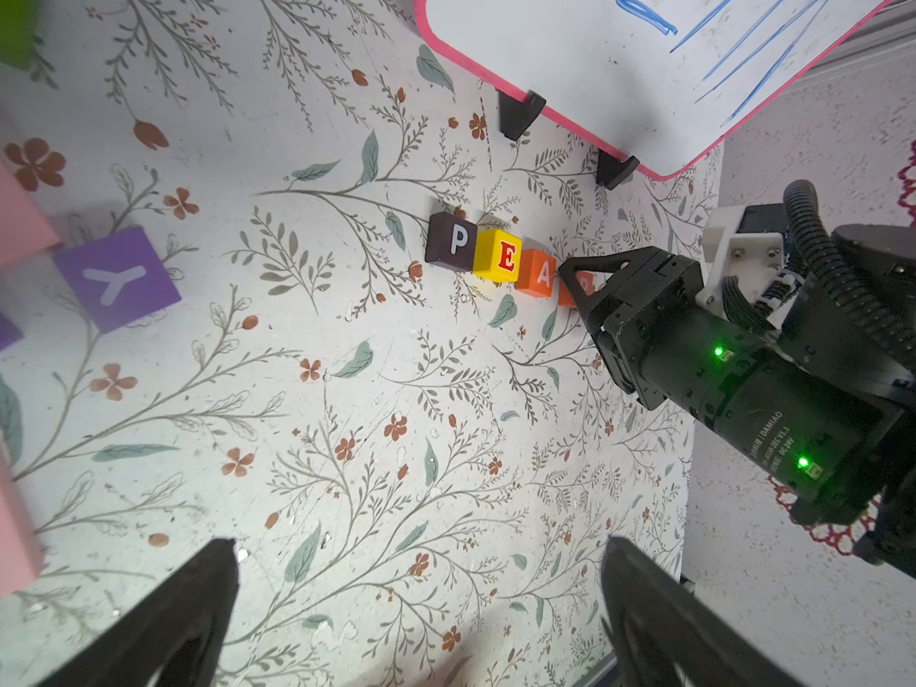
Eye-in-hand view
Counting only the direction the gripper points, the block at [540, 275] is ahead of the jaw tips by 228 mm.
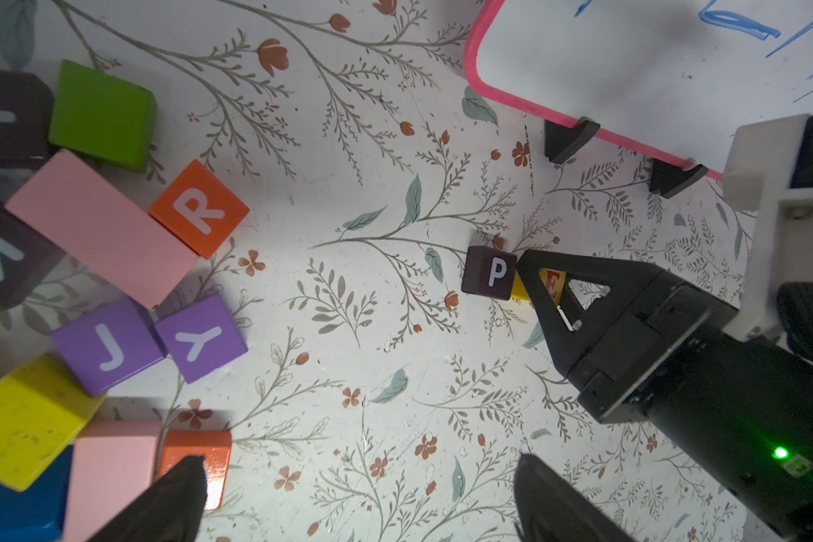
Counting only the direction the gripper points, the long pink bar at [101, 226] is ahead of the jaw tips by 65 mm.
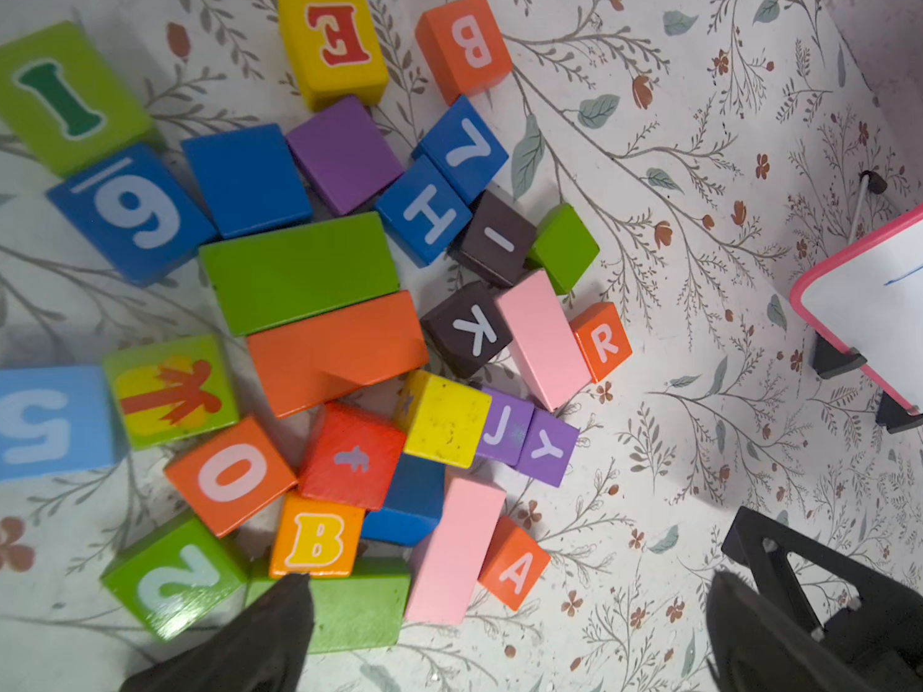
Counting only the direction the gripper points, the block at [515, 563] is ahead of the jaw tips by 75 mm.
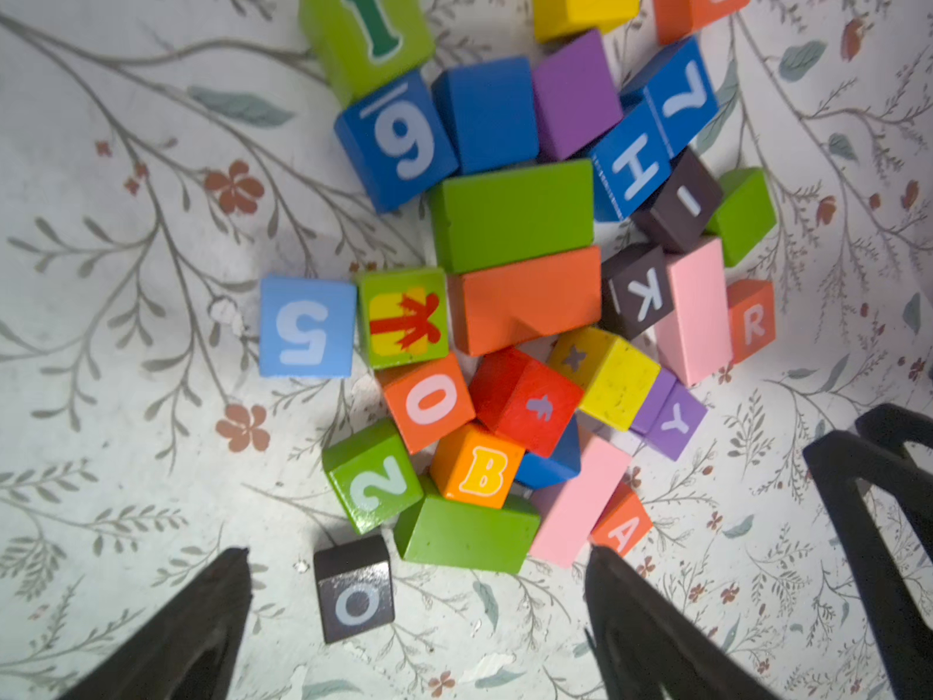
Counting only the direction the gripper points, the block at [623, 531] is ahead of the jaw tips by 74 mm.
